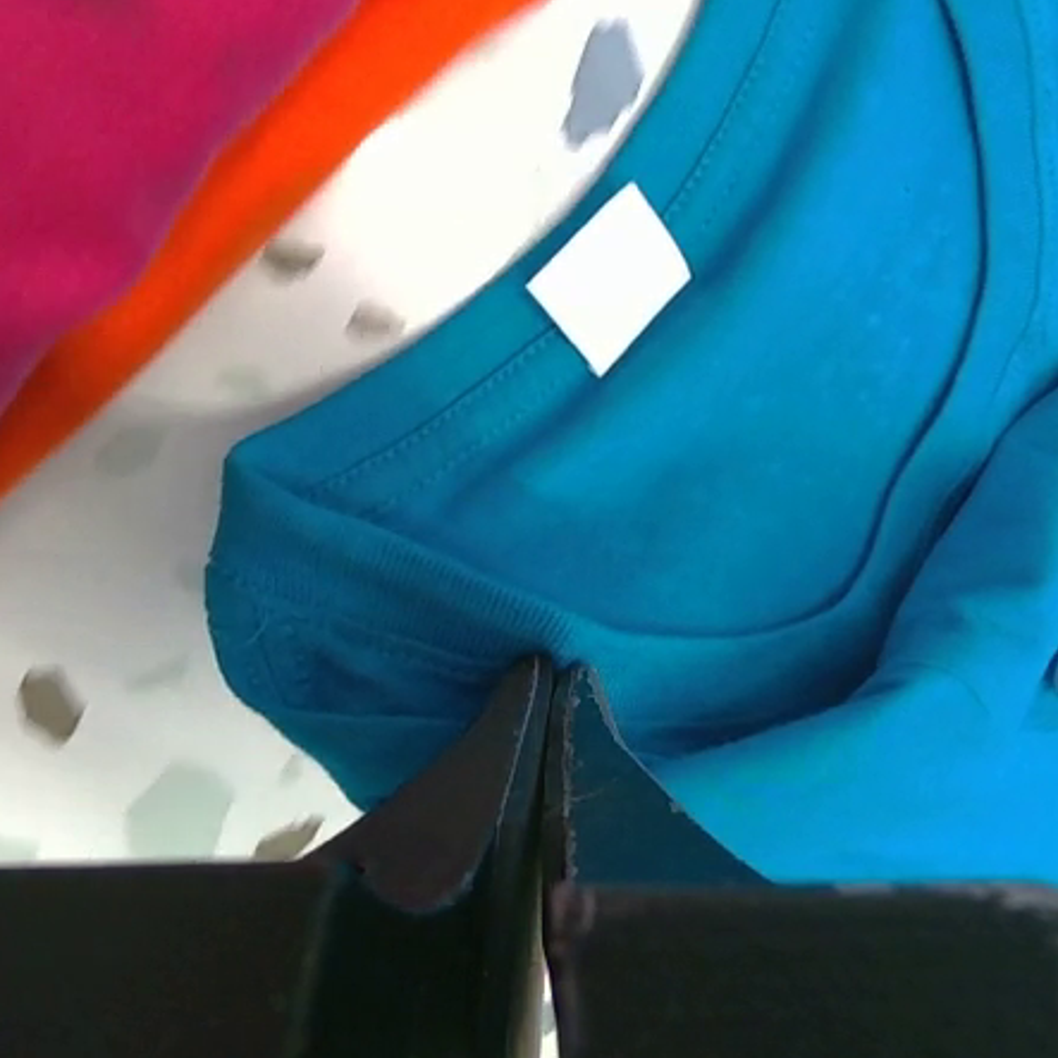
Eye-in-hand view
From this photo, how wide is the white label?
About 2.7cm.
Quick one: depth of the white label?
About 16.8cm.
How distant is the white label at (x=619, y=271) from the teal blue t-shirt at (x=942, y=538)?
About 10.5cm.
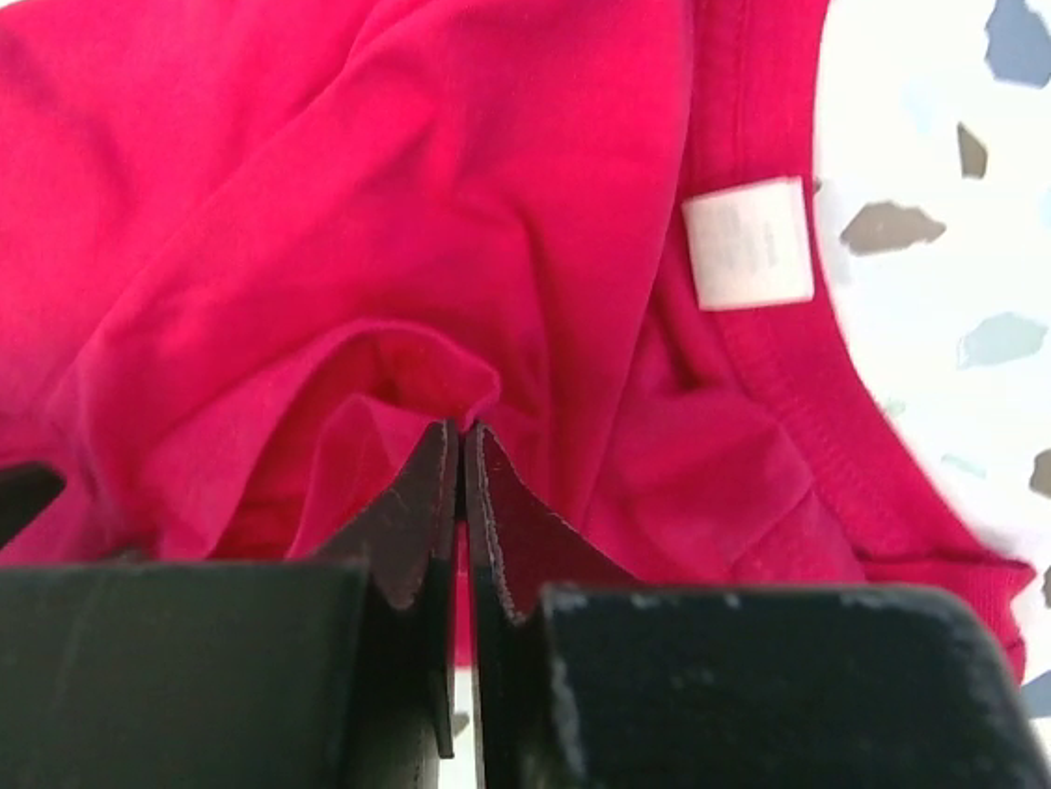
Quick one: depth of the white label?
About 15.7cm.
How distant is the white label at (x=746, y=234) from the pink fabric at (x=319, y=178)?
About 9.5cm.
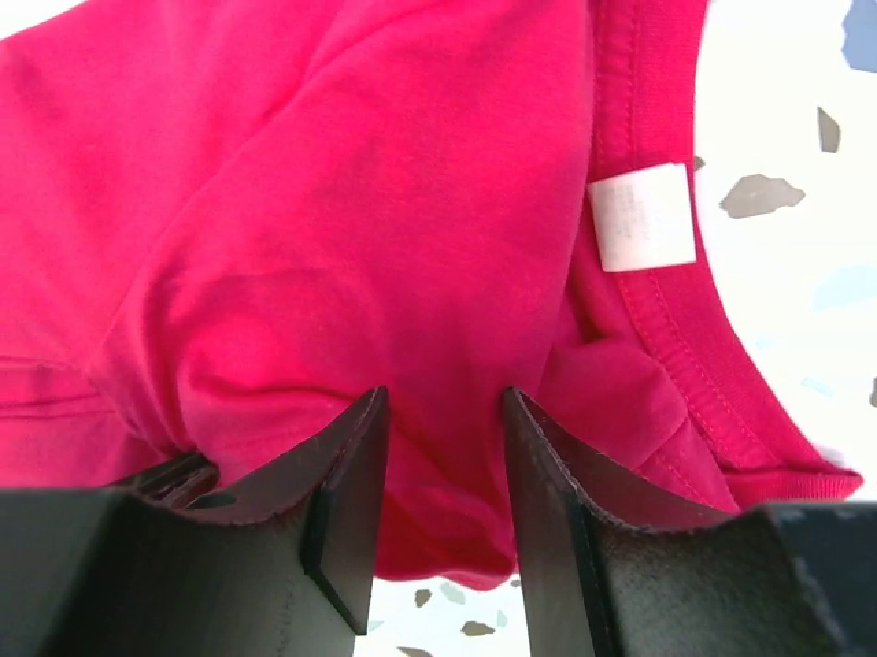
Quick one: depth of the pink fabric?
About 15.5cm.
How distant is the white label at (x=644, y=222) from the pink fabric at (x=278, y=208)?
About 10.1cm.
